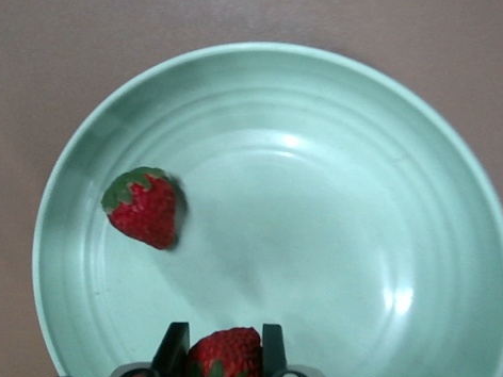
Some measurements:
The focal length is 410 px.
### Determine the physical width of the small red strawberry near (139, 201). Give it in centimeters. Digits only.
3.0

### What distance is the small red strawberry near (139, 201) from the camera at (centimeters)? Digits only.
17.1

